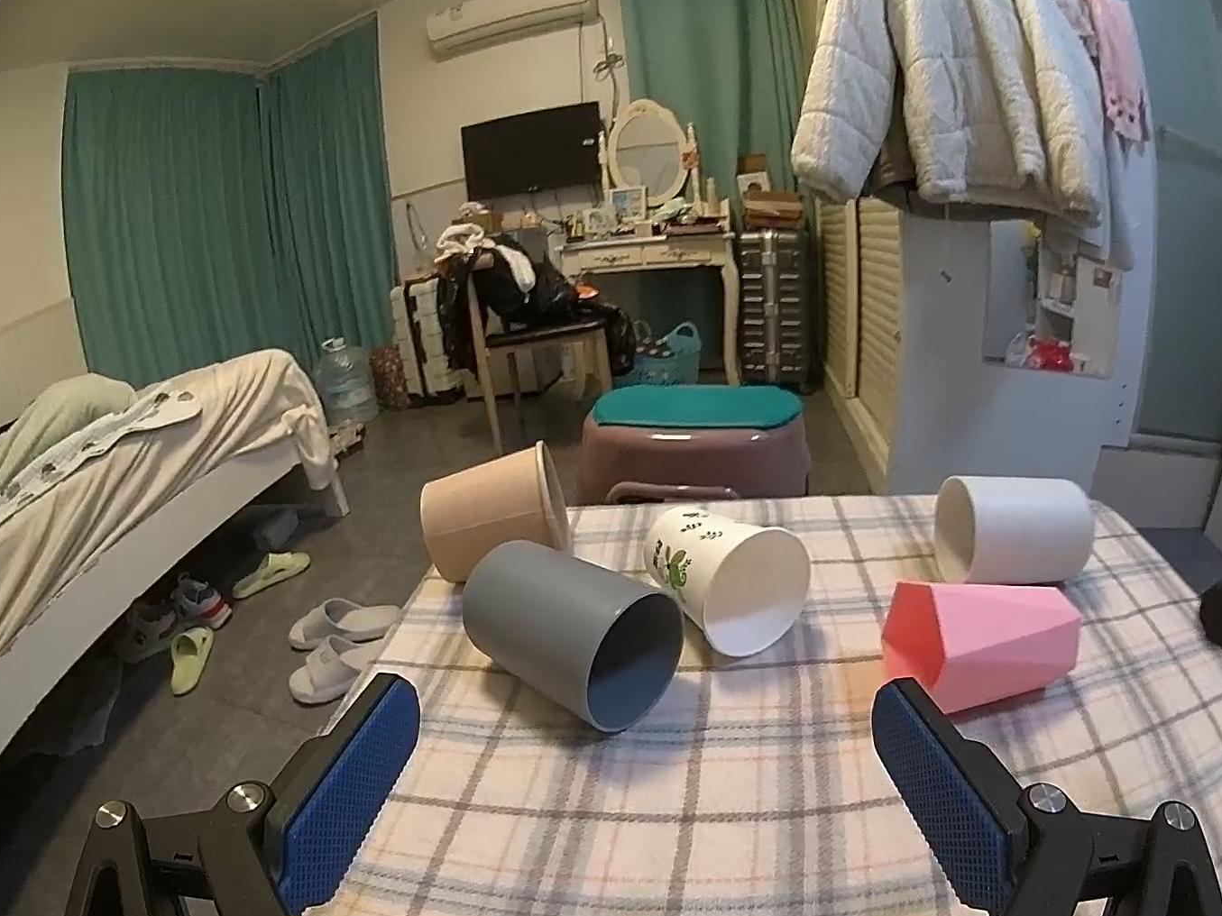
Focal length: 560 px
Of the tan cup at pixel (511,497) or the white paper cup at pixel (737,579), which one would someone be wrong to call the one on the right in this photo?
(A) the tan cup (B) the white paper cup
(A)

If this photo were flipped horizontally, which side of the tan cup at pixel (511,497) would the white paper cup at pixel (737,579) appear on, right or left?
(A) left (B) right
(A)

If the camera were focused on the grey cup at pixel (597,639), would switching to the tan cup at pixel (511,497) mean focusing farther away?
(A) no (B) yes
(B)

